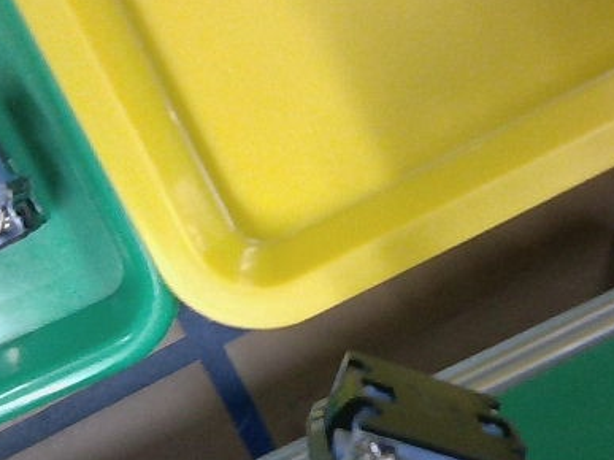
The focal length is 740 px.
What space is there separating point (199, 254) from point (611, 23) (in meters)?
0.166

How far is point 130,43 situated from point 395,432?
0.577ft

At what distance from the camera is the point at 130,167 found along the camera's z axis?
0.758 feet

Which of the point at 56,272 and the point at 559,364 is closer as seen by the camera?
the point at 559,364

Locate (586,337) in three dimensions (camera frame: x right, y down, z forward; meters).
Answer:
(0.079, 0.030, 0.206)

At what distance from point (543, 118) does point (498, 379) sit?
101 millimetres

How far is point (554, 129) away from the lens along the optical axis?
24.8 cm

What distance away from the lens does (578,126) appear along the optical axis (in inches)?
9.59

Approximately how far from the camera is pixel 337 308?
27.2 centimetres

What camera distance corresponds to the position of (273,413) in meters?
0.276

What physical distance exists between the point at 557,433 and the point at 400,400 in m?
0.096

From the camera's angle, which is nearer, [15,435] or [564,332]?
[564,332]

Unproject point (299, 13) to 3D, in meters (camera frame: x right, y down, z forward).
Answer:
(-0.003, -0.074, 0.255)

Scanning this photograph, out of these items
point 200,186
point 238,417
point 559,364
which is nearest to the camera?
point 559,364

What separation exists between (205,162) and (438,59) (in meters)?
0.090

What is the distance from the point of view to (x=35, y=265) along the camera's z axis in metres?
0.263

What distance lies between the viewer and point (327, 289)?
0.240 m

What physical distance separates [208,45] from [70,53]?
0.162ft

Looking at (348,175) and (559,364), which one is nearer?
(559,364)

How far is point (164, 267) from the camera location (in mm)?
236

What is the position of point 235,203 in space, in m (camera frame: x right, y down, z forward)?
(-0.025, -0.009, 0.263)

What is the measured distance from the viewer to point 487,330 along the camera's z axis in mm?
275

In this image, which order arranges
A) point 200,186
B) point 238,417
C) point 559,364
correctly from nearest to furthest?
point 559,364, point 200,186, point 238,417
